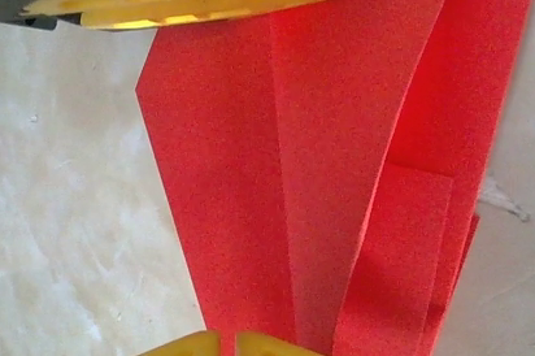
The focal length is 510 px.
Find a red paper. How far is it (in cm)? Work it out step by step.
Position in the image: (379, 326)
Opposite edges: (356, 264), (433, 282)
Span in pixels = √((433 - 356)² + (282 - 264)²) = 79 px
True span ≈ 1.6 cm
Distance = focal length × true span / span in pixels = 510 × 1.6 / 79 = 10.3 cm
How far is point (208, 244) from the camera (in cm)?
13.6
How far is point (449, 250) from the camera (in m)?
0.10
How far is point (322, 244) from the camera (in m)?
0.11
